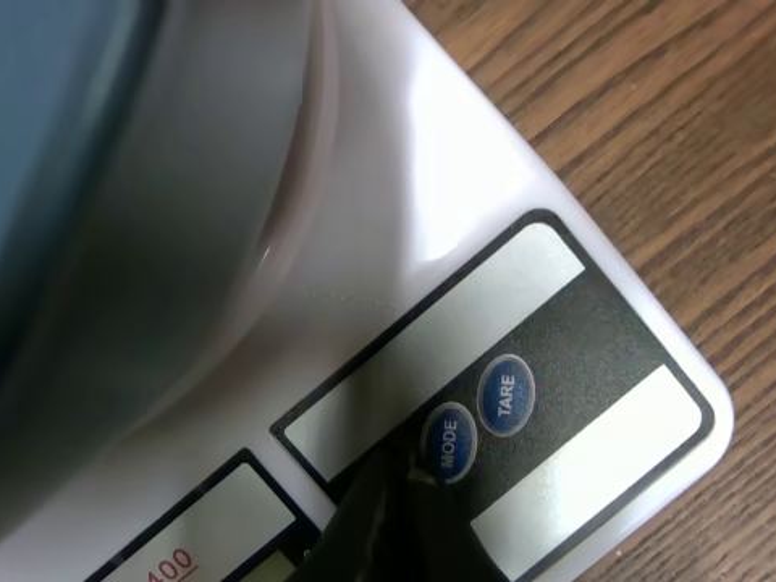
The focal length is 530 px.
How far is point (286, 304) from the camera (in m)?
0.101
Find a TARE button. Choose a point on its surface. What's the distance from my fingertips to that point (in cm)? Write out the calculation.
Where the fingertips would meet: pixel (402, 477), depth ~ 9.5 cm
TARE button: pixel (508, 379), depth ~ 10.1 cm
Ahead = object depth - fingertip depth = 10.1 - 9.5 = 0.6 cm
Right of the fingertips ~ 2.0 cm
Down from the fingertips ~ -1.7 cm
Distance = sqrt(ahead**2 + right**2 + down**2) = sqrt(0.6**2 + 2.0**2 + (-1.7)**2) = 2.7 cm
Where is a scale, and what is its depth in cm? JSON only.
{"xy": [464, 333], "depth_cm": 10.1}
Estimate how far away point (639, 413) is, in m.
0.102
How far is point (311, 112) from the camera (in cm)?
10.0
